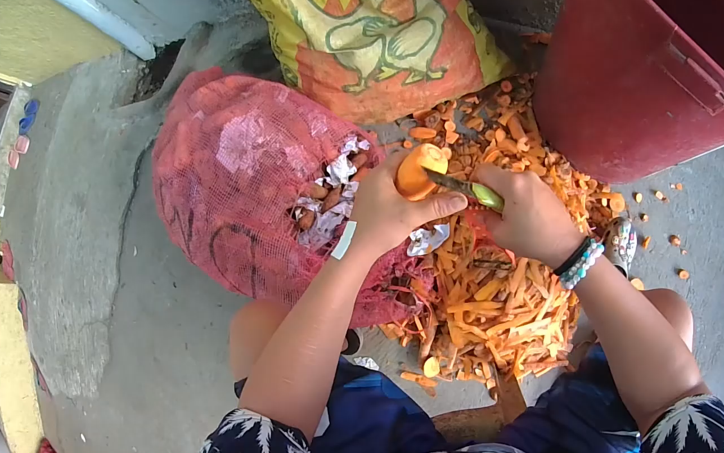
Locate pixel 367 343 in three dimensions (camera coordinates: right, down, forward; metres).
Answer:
(0.009, 0.272, 0.781)

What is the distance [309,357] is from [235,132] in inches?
19.32

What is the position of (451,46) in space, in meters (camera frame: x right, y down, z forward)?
(0.163, -0.360, 0.601)

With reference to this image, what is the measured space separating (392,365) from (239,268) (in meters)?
0.41

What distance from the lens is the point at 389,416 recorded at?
0.38 m

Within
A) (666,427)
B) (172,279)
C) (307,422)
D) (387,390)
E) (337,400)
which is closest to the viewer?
(666,427)

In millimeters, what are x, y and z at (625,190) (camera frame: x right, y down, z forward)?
(632, -113, 663)

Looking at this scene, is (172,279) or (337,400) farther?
(172,279)

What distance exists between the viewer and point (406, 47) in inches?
22.61

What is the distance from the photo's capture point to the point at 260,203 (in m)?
0.64

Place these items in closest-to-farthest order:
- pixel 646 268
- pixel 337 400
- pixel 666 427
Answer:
pixel 666 427 < pixel 337 400 < pixel 646 268

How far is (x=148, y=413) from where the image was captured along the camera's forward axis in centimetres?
94.6

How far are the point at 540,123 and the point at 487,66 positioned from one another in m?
0.18

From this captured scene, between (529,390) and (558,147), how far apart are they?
57.1cm

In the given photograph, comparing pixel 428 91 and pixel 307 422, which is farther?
pixel 428 91

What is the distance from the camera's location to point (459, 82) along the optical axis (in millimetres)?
675

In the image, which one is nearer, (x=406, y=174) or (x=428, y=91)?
(x=406, y=174)

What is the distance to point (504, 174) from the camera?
11.58 inches

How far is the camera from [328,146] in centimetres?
74.4

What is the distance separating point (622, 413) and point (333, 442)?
1.044ft

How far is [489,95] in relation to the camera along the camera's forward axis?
0.78m

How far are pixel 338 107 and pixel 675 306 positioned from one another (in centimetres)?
68.3

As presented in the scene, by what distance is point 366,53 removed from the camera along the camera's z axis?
22.47 inches
